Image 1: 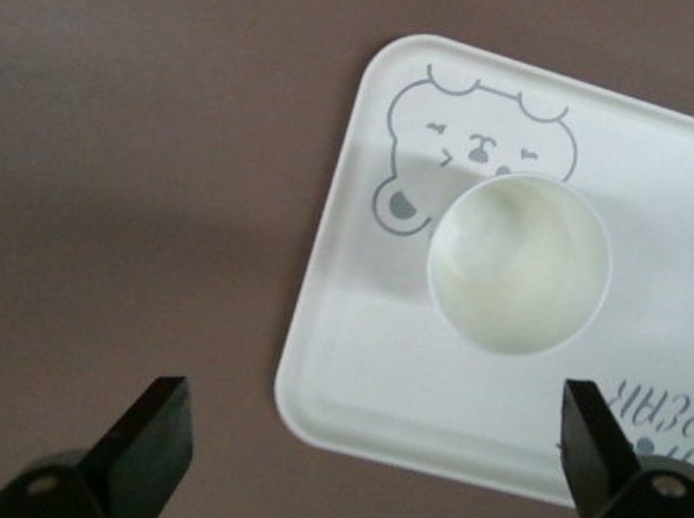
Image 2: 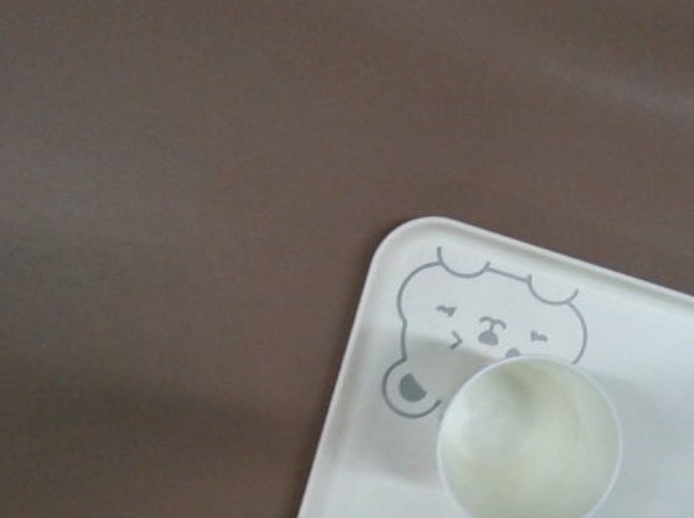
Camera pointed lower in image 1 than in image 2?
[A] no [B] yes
B
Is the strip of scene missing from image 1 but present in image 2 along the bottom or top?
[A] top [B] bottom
A
